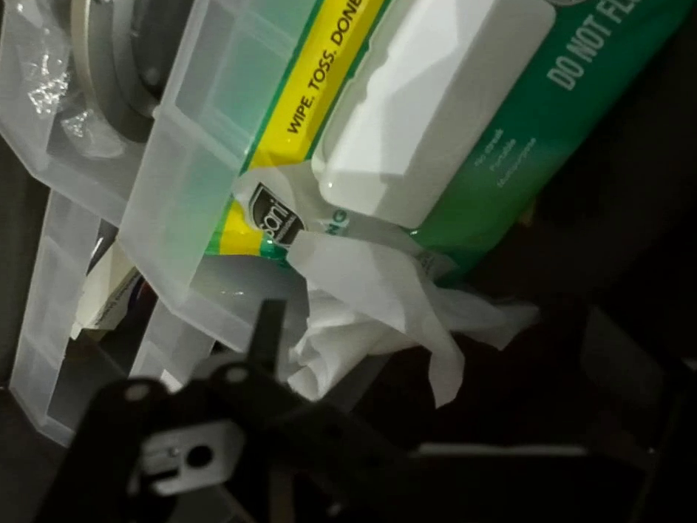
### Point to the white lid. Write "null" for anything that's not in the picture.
x=426, y=123

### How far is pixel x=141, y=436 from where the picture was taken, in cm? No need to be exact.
~9 centimetres

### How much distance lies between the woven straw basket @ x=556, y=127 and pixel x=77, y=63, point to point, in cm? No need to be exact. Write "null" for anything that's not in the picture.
null

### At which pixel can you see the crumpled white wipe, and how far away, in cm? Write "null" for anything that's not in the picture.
x=374, y=293, 24 centimetres

